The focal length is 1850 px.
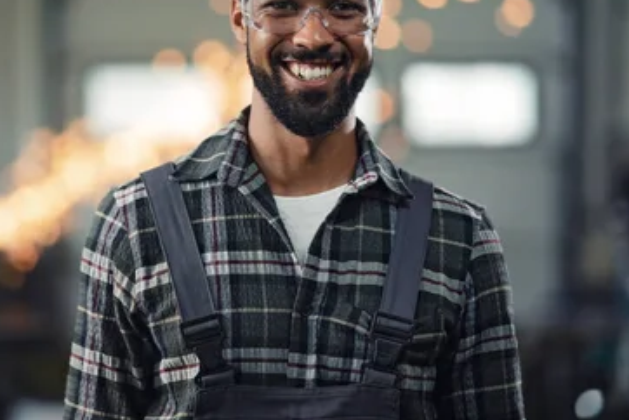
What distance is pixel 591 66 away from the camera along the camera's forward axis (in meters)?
12.3

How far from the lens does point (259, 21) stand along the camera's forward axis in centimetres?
174

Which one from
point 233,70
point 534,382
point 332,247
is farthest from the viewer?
point 233,70

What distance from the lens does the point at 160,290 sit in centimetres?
171

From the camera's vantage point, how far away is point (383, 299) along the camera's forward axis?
1.69 metres

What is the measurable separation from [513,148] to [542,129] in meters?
0.25

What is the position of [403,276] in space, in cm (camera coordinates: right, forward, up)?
(8, 170, -6)

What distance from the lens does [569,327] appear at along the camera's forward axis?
888cm

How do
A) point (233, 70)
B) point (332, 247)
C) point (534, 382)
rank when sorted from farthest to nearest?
point (233, 70) > point (534, 382) > point (332, 247)

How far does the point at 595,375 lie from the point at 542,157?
5.86 m

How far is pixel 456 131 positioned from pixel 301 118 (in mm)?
10739

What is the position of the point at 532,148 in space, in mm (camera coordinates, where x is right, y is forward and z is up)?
(1460, 12423, 413)

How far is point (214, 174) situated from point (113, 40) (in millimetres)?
10654

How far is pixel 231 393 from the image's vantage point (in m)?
1.66

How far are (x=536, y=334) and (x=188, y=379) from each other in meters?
6.87

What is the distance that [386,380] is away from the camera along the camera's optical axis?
167 centimetres

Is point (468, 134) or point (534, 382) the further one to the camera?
point (468, 134)

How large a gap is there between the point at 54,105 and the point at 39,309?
8.57 ft

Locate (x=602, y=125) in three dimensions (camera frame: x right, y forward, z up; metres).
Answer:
(1.92, 12.38, 0.56)

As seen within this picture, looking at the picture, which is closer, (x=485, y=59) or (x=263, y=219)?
(x=263, y=219)

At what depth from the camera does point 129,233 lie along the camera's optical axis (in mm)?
1742

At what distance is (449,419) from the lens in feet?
5.81

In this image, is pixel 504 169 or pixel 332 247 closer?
pixel 332 247
